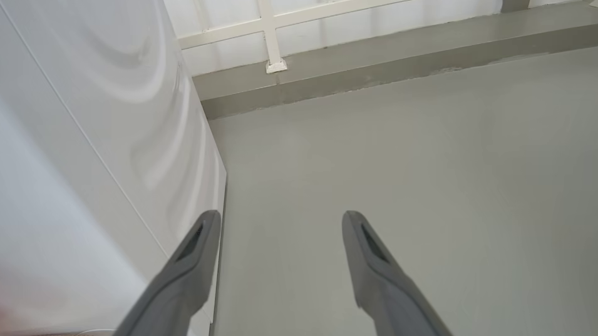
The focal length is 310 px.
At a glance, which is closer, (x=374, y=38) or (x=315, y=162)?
(x=315, y=162)

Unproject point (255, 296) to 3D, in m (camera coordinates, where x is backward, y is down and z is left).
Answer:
(-0.512, 0.225, 0.078)

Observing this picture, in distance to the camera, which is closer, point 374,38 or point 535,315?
point 535,315

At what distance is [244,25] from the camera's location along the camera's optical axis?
105.6cm

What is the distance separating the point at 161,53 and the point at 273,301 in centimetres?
44.9

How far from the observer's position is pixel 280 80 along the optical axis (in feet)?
3.52

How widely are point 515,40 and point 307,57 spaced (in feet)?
2.20

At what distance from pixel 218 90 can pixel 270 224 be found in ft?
2.11

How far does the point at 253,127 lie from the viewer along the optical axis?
98.8cm

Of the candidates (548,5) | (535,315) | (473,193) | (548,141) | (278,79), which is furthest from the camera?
(548,5)

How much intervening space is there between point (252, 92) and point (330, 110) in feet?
0.90

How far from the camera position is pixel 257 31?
107.0 centimetres

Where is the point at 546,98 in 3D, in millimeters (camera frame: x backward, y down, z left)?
(-871, -182, -651)

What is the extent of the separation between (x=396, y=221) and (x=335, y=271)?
16.3cm

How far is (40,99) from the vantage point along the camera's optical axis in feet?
0.69

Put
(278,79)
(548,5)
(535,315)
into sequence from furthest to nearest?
(548,5)
(278,79)
(535,315)

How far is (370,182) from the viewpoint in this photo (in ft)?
2.32

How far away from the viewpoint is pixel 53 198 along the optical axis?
222mm

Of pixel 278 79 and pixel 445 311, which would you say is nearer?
pixel 445 311

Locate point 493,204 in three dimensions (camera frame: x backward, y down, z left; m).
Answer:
(-0.609, 0.071, -0.367)

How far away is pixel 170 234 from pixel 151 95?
0.19 metres

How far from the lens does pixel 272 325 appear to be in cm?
46.9

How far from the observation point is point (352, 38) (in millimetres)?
1255
